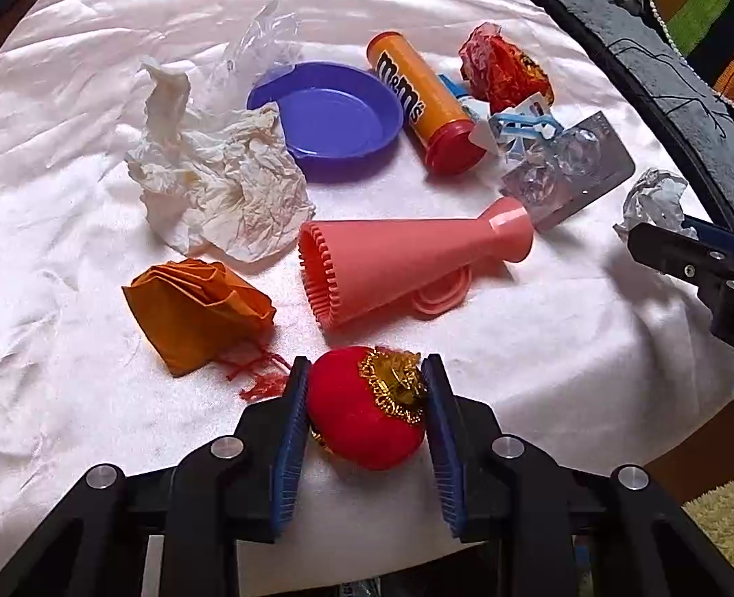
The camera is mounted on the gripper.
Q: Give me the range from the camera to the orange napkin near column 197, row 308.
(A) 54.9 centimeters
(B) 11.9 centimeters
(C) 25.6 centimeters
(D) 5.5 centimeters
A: B
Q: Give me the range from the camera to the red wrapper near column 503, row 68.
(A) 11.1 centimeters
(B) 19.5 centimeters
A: B
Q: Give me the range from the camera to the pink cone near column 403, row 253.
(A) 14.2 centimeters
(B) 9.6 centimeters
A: A
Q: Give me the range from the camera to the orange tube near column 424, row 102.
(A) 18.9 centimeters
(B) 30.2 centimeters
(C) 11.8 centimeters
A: A
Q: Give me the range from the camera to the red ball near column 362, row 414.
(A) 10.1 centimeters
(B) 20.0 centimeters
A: A
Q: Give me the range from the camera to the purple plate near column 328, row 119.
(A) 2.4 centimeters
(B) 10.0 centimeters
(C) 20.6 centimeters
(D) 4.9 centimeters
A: C
